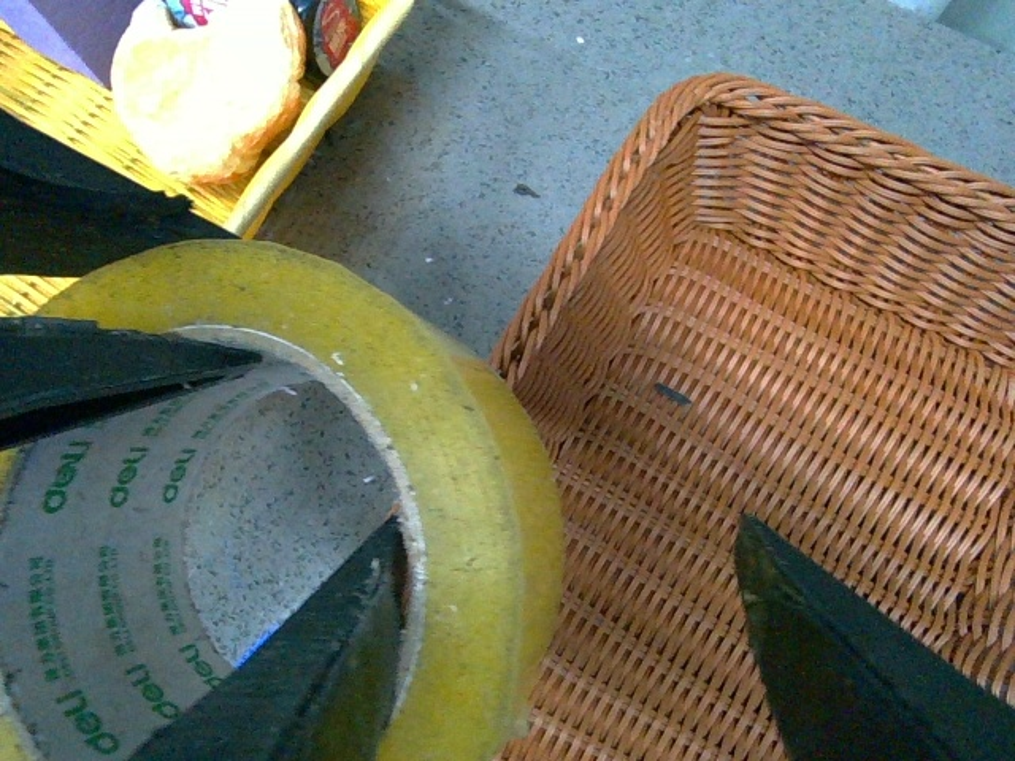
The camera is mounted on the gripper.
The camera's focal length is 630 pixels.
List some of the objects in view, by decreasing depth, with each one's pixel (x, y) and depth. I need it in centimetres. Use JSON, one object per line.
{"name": "yellow plastic basket", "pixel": [62, 103], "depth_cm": 31.0}
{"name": "brown wicker basket", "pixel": [792, 313], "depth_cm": 28.0}
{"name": "cream round object", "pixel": [203, 103], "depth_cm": 25.7}

